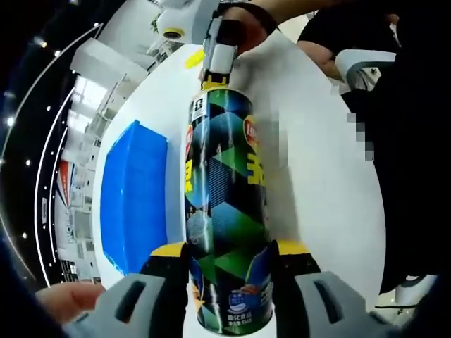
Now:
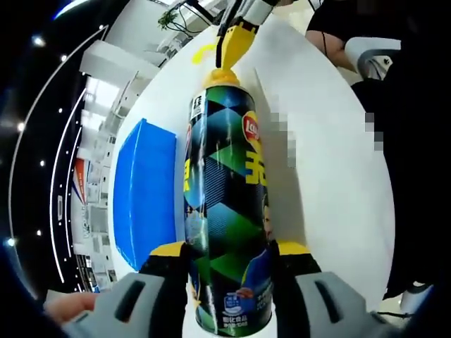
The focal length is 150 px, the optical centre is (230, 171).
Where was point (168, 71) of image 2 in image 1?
[158, 74]
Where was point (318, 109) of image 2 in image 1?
[310, 116]
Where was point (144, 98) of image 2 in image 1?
[133, 101]
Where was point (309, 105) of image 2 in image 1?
[302, 112]
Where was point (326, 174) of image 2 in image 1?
[318, 175]
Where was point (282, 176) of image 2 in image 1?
[276, 178]
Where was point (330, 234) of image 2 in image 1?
[324, 232]
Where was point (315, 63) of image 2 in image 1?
[308, 72]
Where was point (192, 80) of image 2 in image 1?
[184, 84]
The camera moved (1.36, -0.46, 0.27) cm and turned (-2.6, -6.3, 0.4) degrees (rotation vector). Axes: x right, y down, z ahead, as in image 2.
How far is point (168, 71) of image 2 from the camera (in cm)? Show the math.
Same point in image 1: (158, 74)
Lens distortion: too large to triangulate
Depth by eye: about 49.6 cm
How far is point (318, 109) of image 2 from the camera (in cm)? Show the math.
Same point in image 1: (310, 116)
Lens distortion: too large to triangulate
Depth by eye: about 13.4 cm
